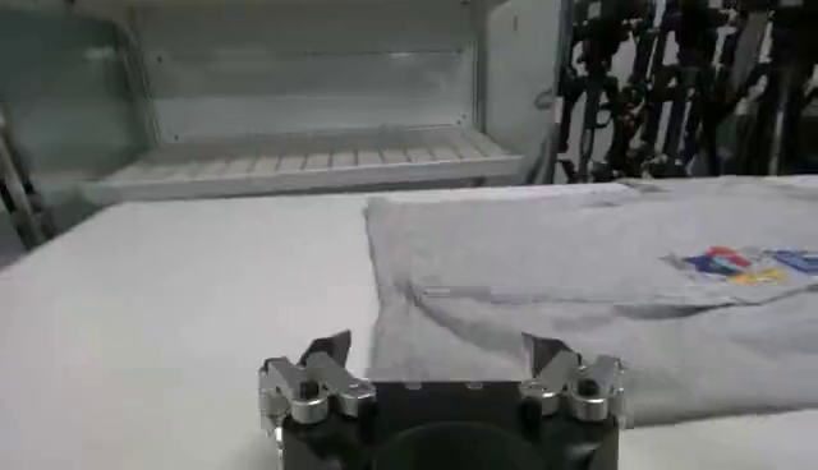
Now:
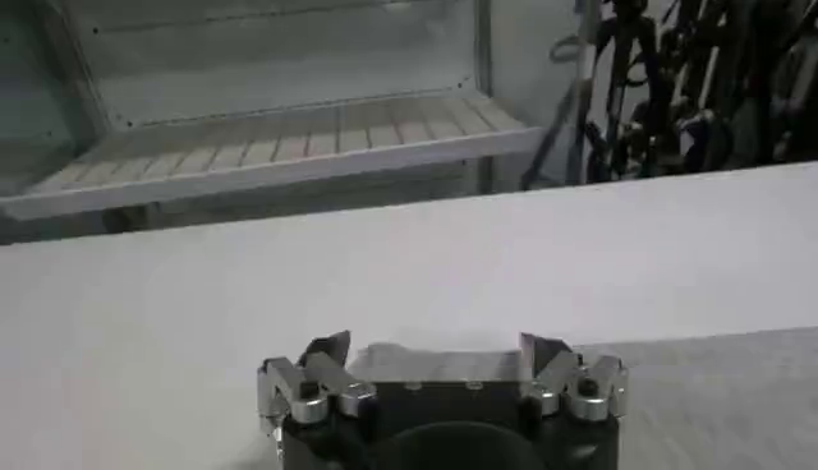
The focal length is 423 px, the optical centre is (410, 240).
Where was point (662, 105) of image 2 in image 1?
[623, 146]
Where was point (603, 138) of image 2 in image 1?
[576, 170]
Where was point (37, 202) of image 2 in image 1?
[111, 189]
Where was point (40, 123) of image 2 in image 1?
[108, 130]
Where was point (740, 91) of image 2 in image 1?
[692, 141]
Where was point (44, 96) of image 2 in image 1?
[113, 109]
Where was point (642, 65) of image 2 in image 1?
[607, 112]
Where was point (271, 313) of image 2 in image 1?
[330, 240]
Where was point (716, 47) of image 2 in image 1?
[669, 102]
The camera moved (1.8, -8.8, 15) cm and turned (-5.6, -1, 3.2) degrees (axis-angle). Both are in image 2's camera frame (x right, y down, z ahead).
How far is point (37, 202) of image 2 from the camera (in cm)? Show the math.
Match in image 1: (111, 189)
Lens distortion: small
With the camera's turn undone = (111, 189) rotated by (5.6, 1, -3.2) degrees = (114, 164)
Disparity in x = 114 - 37 = 77 px
Pixels from centre = 114 - 410 = -296 px
Depth = (focal length · move right - pixels from centre · move ahead) / disparity = (423 · 1.8 - (-296) · 15) / 77 = (761.4 - (-4440)) / 77 = 5201.4 / 77 = 67.6 cm
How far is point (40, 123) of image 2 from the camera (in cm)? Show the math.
Match in image 1: (108, 130)
Lens distortion: small
With the camera's turn undone = (108, 130) rotated by (5.6, 1, -3.2) degrees = (104, 104)
Disparity in x = 104 - 40 = 64 px
Pixels from centre = 104 - 410 = -306 px
Depth = (focal length · move right - pixels from centre · move ahead) / disparity = (423 · 1.8 - (-306) · 15) / 64 = (761.4 - (-4590)) / 64 = 5351.4 / 64 = 83.6 cm
